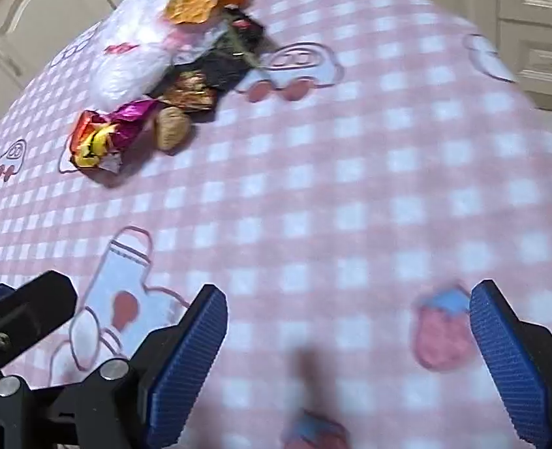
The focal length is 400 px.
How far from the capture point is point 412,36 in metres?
0.195

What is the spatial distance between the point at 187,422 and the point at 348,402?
71mm

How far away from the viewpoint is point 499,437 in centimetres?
10.8

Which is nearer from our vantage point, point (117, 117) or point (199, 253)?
point (199, 253)

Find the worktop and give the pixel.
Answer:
[412, 147]

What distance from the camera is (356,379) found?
13.8 centimetres

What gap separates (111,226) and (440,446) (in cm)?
20.1

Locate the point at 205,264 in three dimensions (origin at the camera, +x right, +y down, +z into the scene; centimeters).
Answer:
(-3.3, 1.9, 18.7)

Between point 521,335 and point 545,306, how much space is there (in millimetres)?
55

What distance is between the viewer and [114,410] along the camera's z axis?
2.72 inches

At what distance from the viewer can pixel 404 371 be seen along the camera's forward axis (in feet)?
0.433

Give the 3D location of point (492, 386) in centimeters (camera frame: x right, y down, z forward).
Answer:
(7.1, 5.8, 11.6)

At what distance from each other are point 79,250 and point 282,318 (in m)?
0.144

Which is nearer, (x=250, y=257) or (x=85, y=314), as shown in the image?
(x=250, y=257)

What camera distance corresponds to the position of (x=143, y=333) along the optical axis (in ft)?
0.607

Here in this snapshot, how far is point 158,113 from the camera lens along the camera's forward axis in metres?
0.221

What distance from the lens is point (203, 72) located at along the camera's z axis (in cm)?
23.4

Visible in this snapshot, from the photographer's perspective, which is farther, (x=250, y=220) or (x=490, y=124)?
(x=250, y=220)
